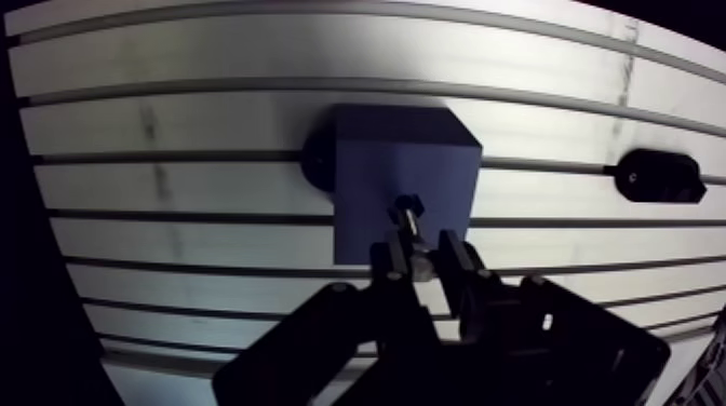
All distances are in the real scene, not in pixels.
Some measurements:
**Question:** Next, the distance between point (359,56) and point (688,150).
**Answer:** 304 millimetres

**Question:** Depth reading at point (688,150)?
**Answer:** 276 millimetres

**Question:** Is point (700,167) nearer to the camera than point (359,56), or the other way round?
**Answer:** Point (359,56)

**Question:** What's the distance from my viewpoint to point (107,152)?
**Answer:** 275 millimetres

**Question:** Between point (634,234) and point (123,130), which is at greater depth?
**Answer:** Point (634,234)

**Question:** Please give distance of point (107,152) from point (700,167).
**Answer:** 516 millimetres

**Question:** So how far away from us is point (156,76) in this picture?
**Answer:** 244 millimetres

